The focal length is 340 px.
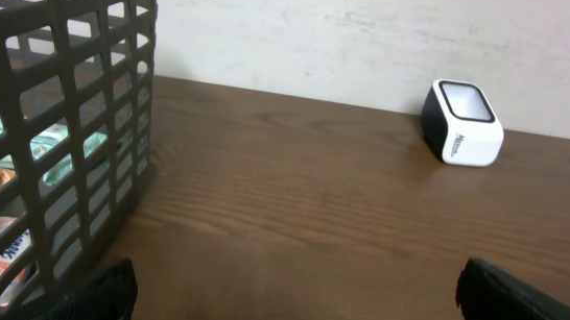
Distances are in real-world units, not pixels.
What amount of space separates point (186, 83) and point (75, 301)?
1.803 ft

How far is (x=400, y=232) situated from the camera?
348 mm

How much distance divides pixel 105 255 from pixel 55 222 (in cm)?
10.4

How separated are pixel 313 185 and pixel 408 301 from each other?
16.2 cm

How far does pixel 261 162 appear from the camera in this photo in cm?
42.0

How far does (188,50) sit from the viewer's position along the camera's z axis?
0.57 meters

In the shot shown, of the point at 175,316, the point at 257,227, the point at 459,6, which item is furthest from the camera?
the point at 459,6

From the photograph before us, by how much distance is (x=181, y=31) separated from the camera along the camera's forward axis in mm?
554

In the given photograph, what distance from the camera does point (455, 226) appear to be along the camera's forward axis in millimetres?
368

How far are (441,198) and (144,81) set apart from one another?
1.148 ft

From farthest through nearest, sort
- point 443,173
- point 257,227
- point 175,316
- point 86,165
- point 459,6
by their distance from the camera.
point 459,6, point 443,173, point 257,227, point 175,316, point 86,165

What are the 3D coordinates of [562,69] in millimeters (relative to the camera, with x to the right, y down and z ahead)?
(469, -154, 553)

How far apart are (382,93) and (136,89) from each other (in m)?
0.45

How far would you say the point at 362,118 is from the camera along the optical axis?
565mm

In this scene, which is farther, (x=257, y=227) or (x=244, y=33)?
(x=244, y=33)

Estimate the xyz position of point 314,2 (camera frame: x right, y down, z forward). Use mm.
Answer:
(46, -244, 520)

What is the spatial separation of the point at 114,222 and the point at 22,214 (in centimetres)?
13.3

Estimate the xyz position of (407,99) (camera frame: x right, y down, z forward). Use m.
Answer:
(0.219, -0.108, 0.597)

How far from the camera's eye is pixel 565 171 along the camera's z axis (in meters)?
0.51

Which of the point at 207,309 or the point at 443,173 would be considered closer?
the point at 207,309

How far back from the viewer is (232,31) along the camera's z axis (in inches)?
21.64

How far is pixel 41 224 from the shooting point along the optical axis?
0.17 meters
